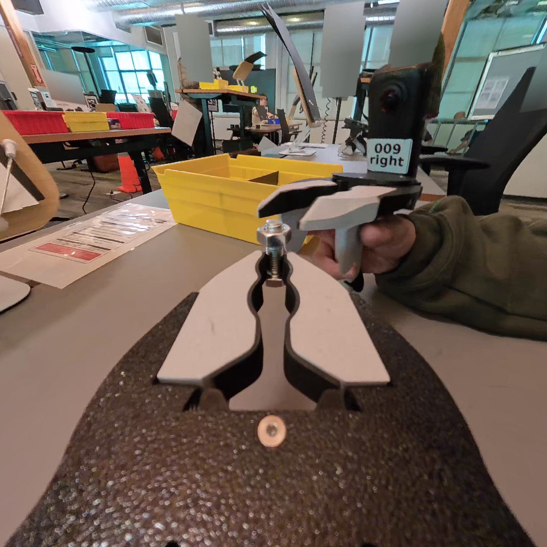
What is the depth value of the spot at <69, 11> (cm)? 488.1 centimetres
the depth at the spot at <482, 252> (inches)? 8.9 inches
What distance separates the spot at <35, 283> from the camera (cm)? 29.0 centimetres
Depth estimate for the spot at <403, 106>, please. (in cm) 18.4 centimetres
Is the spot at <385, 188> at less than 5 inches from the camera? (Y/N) N
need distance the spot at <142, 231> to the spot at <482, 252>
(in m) 0.494 metres
